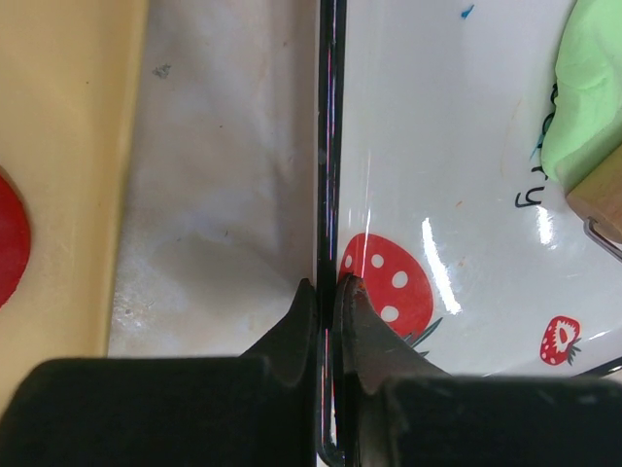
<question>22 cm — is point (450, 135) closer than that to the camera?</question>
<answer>yes</answer>
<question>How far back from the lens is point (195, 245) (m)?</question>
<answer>0.13 m or so.</answer>
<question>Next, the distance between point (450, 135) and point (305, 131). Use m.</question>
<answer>Around 0.05 m.</answer>
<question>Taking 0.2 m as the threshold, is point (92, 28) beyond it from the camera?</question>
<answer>no</answer>
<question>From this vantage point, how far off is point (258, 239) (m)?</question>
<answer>Around 0.14 m.</answer>
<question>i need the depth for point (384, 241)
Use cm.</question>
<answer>Point (384, 241) sits about 15 cm away.</answer>
